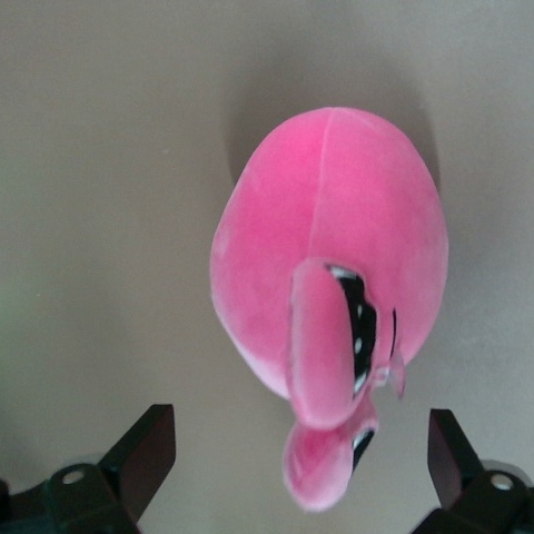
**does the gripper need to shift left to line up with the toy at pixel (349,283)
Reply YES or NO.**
NO

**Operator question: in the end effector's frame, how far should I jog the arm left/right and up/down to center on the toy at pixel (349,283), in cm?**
1.9cm right, then 5.6cm up

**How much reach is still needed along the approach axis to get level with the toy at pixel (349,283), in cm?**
1.6cm

